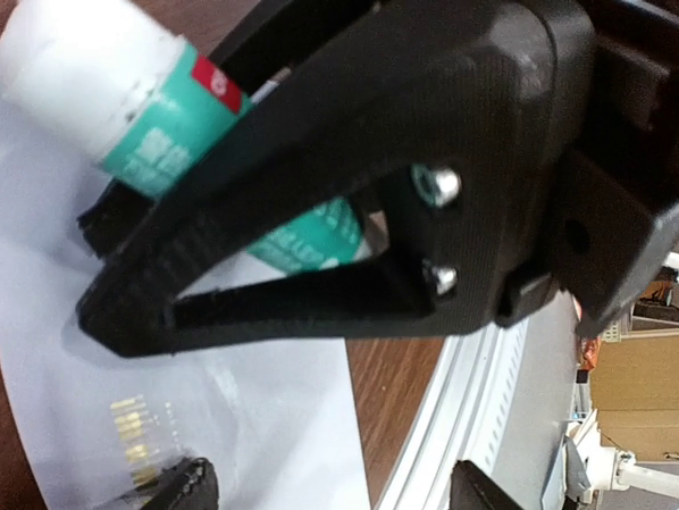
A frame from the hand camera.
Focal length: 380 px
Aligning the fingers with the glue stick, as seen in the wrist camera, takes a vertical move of 9.3 centimeters up.
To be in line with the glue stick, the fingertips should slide 2.6 centimeters to the left.
